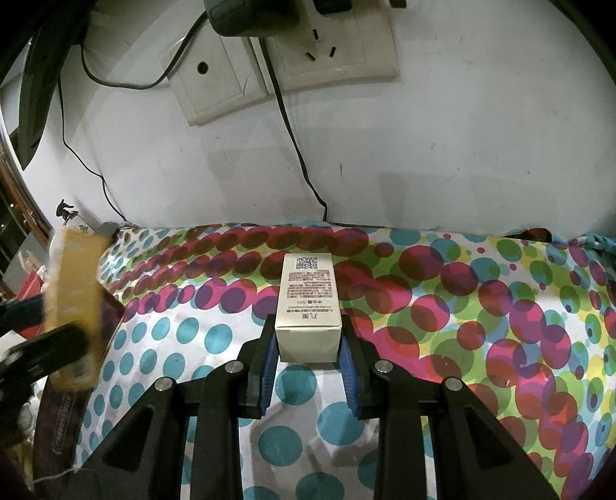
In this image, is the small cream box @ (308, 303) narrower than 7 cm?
yep
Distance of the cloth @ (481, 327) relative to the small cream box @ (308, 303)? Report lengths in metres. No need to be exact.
roughly 0.10 m
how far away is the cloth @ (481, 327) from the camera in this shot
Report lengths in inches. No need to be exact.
roughly 4 in
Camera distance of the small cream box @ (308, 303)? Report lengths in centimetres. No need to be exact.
roughly 11 cm
